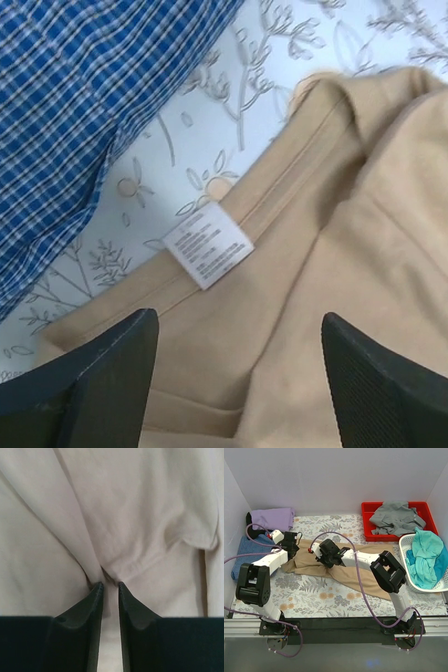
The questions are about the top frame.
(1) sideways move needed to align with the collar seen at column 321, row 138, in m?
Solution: 0.04 m right
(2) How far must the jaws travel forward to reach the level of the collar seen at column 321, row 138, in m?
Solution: 0.10 m
